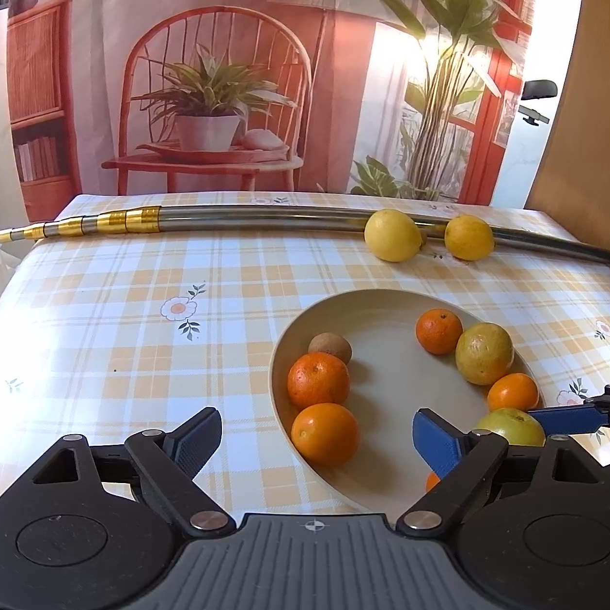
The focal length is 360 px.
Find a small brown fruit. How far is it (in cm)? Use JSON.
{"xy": [334, 344], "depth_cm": 24.5}
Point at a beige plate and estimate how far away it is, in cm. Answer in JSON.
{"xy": [396, 379], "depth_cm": 25.6}
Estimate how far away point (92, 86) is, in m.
0.55
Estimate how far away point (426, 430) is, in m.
0.13
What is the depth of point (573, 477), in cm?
7.2
